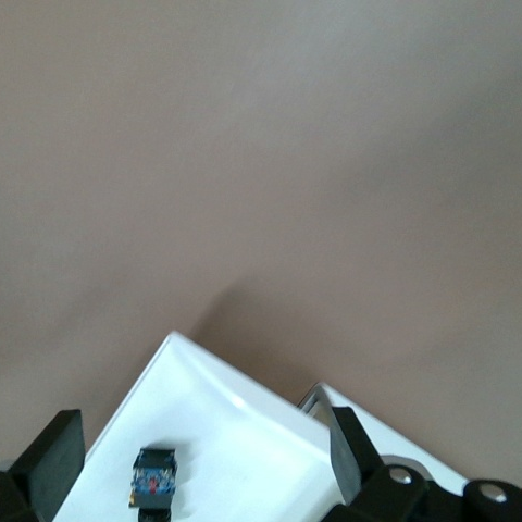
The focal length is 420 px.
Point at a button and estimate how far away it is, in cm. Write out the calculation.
Position in the image: (154, 479)
Endpoints: (130, 483), (175, 486)
Size in pixels = √((175 − 130)² + (486 − 483)²) = 45 px
Actual size ≈ 3.8 cm
Depth = focal length × actual size ÷ size in pixels = 420 × 3.8 ÷ 45 = 35.5 cm
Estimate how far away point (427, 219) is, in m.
0.428
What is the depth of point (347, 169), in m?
0.416
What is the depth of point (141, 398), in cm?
36.9
